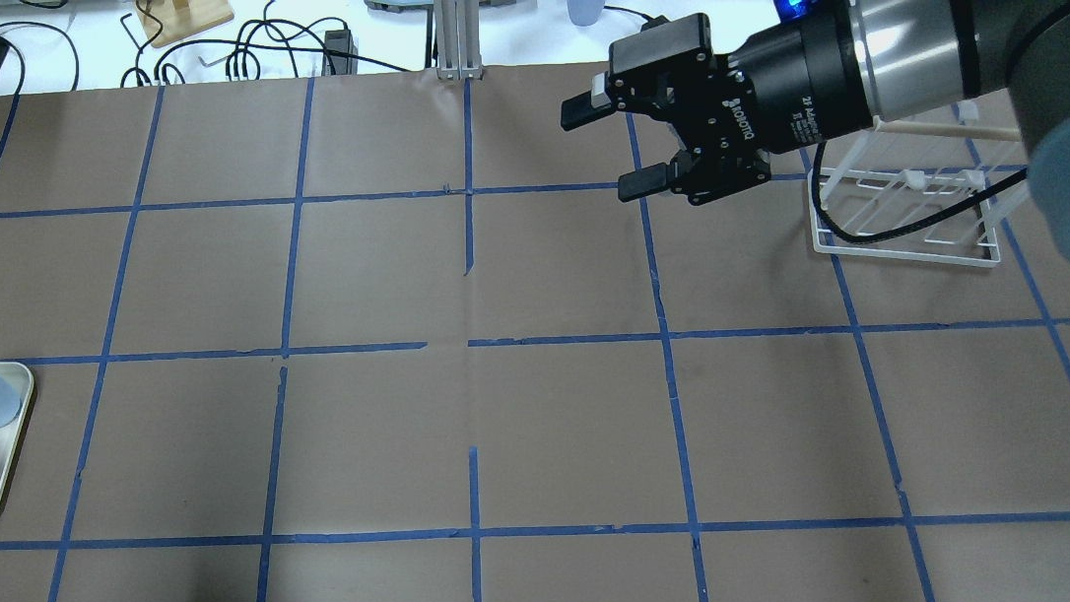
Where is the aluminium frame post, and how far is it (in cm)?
(458, 22), 97.4 cm
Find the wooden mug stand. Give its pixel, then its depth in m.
(177, 18), 1.259 m
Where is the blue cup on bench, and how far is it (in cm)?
(583, 13), 119.0 cm
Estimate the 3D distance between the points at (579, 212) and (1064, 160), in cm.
68.0
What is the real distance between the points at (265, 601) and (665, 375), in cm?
54.1
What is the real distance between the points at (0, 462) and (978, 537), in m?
1.14
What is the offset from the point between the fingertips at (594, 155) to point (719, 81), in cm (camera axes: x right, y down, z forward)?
5.7, -1.8, -8.9
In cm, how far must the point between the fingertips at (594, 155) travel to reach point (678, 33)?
11.6
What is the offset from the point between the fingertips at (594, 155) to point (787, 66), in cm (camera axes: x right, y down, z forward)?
8.6, -1.8, -11.1
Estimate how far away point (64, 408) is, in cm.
87.7
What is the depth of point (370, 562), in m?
0.78
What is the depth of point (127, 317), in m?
0.93
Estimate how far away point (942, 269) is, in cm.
89.4
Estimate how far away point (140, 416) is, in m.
0.87
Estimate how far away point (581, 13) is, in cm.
119.0
